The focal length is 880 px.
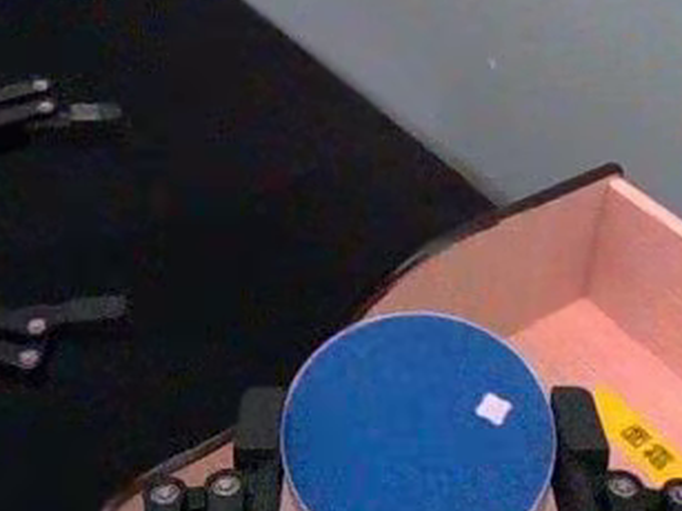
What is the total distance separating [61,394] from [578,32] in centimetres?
28.8

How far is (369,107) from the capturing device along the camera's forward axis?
0.581 meters

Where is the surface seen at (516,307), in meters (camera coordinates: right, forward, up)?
(0.060, 0.301, -0.017)

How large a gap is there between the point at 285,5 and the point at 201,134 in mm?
156

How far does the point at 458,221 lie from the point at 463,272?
229 millimetres

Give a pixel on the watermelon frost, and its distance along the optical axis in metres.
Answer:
[414,441], 0.157 metres

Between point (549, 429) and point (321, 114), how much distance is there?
1.440 ft

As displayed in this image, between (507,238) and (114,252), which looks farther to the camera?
(114,252)

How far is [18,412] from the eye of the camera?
39.5 centimetres

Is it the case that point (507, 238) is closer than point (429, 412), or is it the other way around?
point (429, 412)

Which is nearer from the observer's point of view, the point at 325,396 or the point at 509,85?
the point at 325,396

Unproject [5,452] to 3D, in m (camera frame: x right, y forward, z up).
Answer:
(-0.139, 0.380, -0.080)

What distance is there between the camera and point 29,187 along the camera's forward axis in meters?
0.517

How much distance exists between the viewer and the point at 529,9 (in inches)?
16.61

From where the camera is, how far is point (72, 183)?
0.521 m

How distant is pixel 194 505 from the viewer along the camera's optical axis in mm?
143

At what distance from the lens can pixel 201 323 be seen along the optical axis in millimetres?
434

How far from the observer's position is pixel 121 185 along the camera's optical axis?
1.702 feet
